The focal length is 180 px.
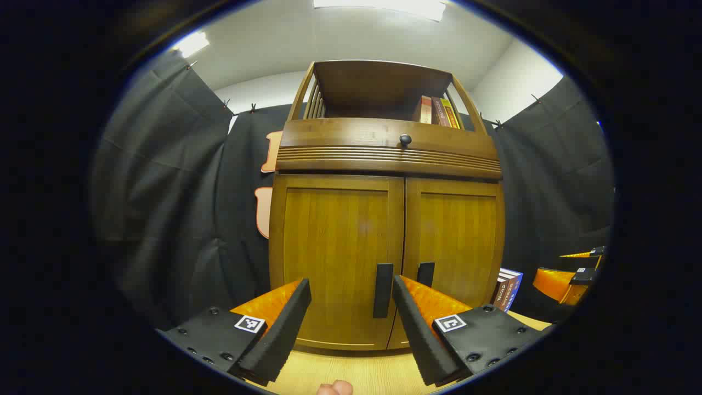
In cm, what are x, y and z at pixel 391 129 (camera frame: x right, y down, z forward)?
(9.4, -17.9, 35.7)

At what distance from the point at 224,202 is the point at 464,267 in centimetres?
107.9

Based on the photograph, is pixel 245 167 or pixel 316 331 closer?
pixel 316 331

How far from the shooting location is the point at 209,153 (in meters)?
0.716

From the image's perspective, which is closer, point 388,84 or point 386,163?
point 386,163

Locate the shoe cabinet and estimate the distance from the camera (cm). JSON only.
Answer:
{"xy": [387, 219], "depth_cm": 33.7}

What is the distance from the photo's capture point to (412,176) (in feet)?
1.120

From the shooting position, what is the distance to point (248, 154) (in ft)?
2.941

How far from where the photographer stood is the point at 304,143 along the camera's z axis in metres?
0.357

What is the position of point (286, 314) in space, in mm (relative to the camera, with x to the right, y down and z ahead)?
(-40, 81, 83)

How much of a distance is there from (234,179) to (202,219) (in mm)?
330

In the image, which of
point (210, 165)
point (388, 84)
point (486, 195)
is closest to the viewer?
point (486, 195)

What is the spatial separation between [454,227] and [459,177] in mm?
124

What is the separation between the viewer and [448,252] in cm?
31.2

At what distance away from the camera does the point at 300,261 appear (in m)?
0.336

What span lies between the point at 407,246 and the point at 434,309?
25.1 cm

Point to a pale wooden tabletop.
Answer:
(351, 373)

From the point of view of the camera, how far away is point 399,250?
32.6 cm

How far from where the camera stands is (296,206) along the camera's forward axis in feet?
1.131
